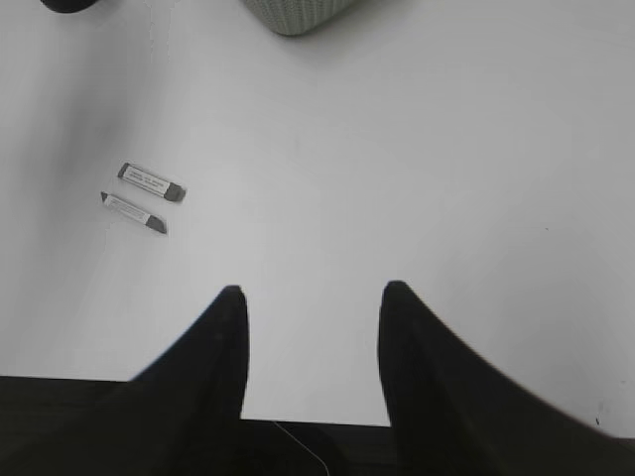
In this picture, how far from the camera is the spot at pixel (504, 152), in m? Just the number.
0.429
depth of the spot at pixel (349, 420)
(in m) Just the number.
0.386
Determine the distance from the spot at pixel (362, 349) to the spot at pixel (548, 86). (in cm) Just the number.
28.6
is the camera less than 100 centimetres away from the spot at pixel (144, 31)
Yep
